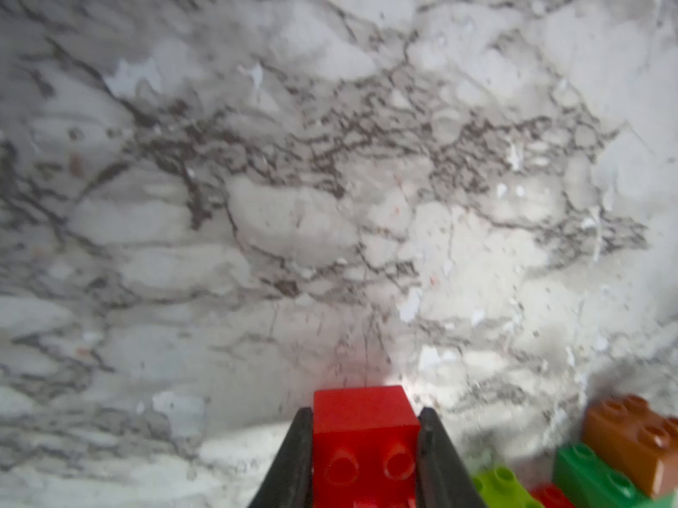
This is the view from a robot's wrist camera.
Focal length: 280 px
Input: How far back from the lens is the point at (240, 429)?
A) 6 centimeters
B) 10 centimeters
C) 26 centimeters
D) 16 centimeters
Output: B
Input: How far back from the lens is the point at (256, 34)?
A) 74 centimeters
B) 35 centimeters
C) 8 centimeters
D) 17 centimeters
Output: C
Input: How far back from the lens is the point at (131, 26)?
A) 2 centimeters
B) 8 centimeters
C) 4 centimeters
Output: B
